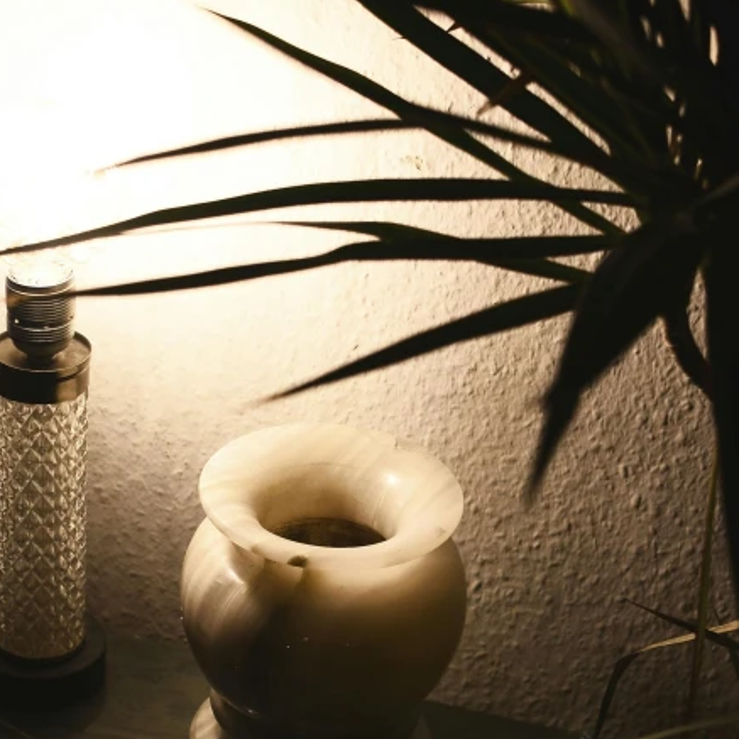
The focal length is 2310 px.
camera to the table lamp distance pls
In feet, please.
4.0 feet
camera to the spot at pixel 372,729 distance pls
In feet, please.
3.8 feet
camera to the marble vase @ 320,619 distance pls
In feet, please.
3.7 feet
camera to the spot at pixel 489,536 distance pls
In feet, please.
4.2 feet
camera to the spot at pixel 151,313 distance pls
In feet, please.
4.2 feet
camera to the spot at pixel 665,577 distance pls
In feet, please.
4.1 feet
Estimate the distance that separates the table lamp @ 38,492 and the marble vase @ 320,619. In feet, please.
0.6 feet
